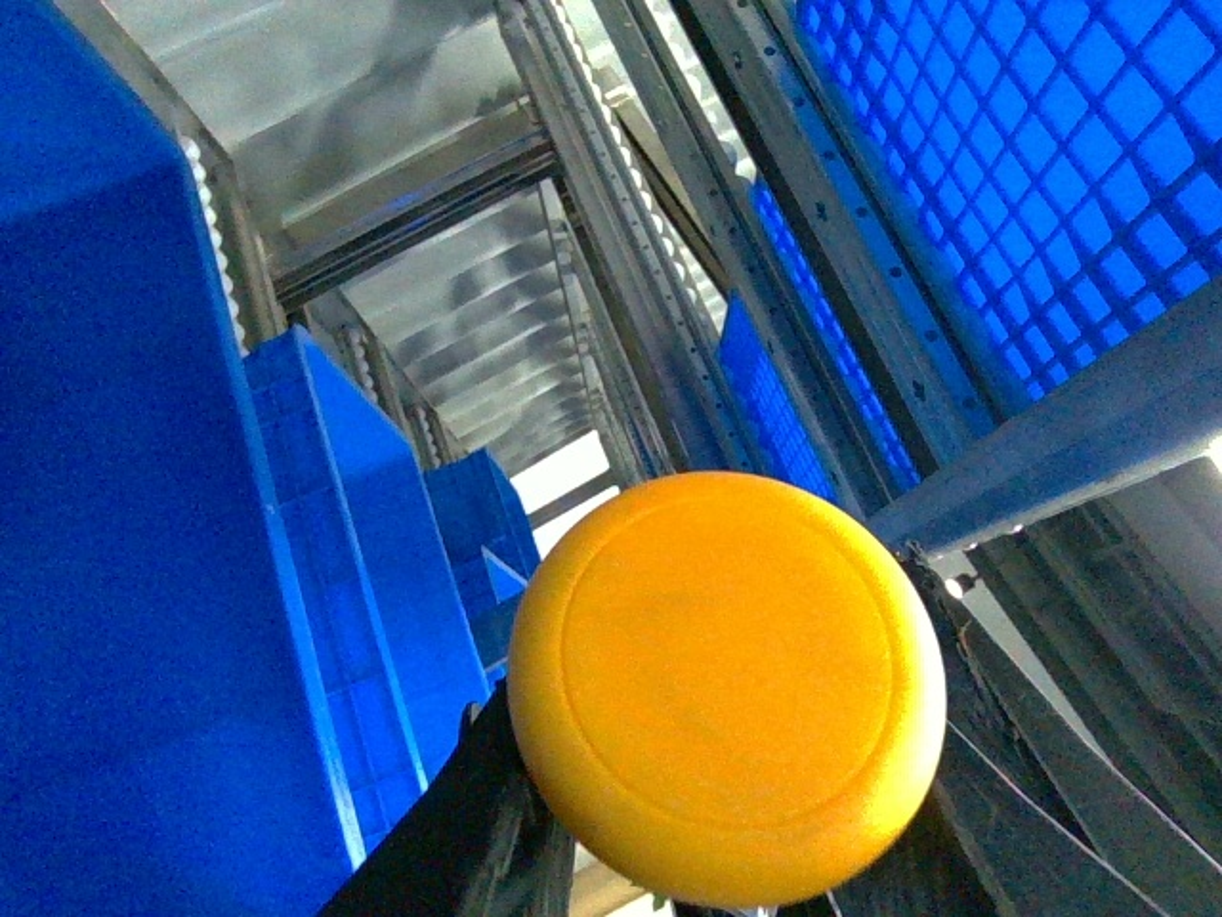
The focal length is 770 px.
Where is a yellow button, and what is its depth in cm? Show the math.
Position in the image: (736, 688)
Edge pixels: (508, 689), (946, 689)
Size in the image = 946 - 508 = 438 px
Real size ~ 3.8 cm
Distance from the camera = focal length * real size / size in the image = 770 * 3.8 / 438 = 6.7 cm
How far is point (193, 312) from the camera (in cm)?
42.0
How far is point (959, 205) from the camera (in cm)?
35.0
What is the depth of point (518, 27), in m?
1.04
